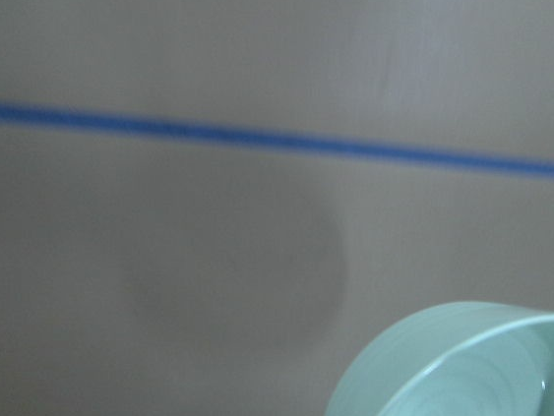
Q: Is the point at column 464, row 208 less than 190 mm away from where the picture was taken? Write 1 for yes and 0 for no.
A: 0
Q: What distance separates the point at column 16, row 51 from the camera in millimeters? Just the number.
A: 258
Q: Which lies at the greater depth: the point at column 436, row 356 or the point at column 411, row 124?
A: point at column 411, row 124
